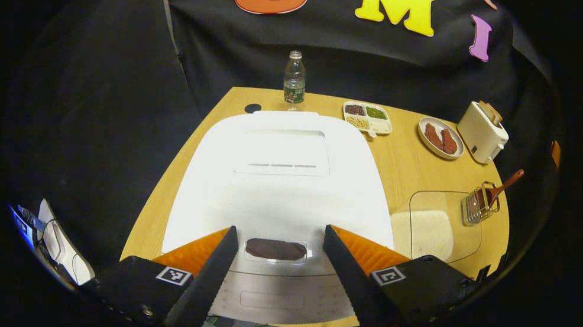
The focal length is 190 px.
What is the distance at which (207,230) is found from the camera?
0.488 ft

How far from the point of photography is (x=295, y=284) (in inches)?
4.87

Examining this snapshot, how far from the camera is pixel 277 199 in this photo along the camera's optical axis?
17.5 cm

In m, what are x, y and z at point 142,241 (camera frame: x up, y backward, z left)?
(-0.190, -0.264, 0.300)

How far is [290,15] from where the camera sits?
457 millimetres

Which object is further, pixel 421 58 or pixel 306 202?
pixel 421 58

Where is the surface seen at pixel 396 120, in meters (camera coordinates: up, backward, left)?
(0.156, -0.543, -0.350)

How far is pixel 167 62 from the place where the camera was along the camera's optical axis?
0.54 m

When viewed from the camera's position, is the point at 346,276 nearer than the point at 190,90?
Yes

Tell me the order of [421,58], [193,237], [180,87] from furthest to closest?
[180,87]
[421,58]
[193,237]

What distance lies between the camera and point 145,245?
260mm

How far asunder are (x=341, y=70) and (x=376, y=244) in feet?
2.27

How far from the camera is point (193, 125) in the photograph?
838 mm

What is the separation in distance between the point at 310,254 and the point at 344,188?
0.08 m

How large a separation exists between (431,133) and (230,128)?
0.59 meters

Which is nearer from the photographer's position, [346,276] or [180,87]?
[346,276]

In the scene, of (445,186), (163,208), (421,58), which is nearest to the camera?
(163,208)

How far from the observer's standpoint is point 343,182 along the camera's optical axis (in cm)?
18.9

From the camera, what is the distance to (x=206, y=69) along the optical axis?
2.141 ft

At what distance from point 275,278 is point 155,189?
369mm

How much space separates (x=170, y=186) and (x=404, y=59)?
35.22 inches

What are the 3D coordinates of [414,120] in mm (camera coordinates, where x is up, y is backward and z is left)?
(167, -551, -436)

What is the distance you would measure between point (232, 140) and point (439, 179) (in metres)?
0.51
